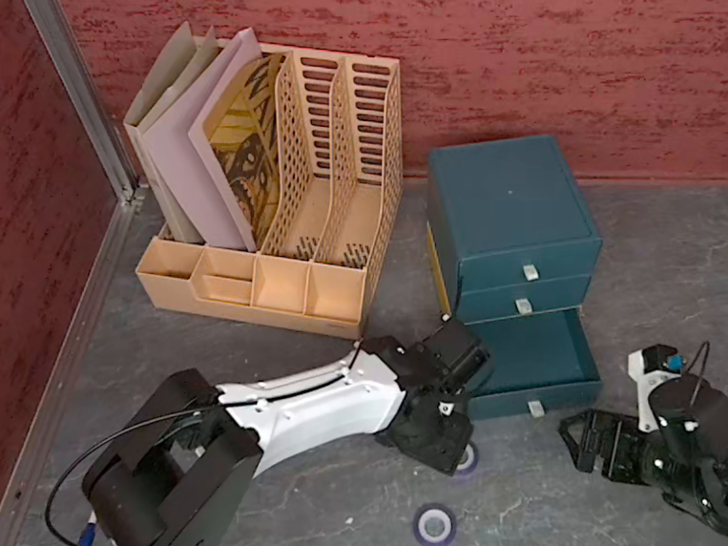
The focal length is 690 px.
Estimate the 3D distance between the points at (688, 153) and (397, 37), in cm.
55.6
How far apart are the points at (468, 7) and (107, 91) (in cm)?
60.2
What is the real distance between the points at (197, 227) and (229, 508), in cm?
59.2
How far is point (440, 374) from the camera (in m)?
0.71
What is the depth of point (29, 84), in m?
0.98
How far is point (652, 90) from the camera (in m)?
1.12
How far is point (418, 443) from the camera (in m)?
0.78
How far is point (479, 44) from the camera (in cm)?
105.7
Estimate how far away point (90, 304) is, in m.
1.12
